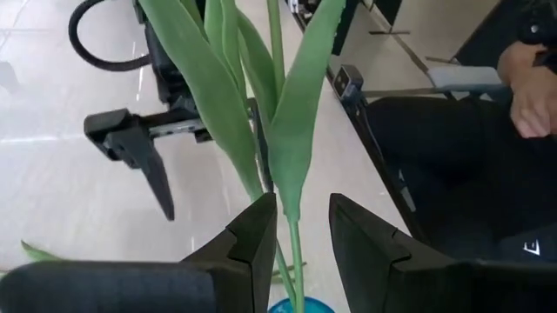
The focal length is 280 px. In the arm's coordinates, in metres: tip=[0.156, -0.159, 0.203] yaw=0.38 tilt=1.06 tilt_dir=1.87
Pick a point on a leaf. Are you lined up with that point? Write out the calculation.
Leaf: pixel (37, 252)
Spot straight below the gripper: below the picture
Error right in the picture ≈ -0.222 m
Error up in the picture ≈ 0.052 m
Picture right, in the arm's axes = (cos(yaw), sin(yaw)) = (cos(0.38), sin(0.38)) = (0.929, 0.371)
Picture up, in the arm's axes = (-sin(yaw), cos(yaw)) = (-0.371, 0.929)
Move = error right * picture right + error up * picture up = -0.222 * (0.929, 0.371) + 0.052 * (-0.371, 0.929) = (-0.226, -0.034) m
Target = tip + move = (0.156, -0.159) + (-0.226, -0.034) = (-0.070, -0.193) m
Length of the move = sqrt((-0.226)^2 + (-0.034)^2) = 0.229 m
Lined up (within 0.02 m)? 0.229 >= 0.02, so no
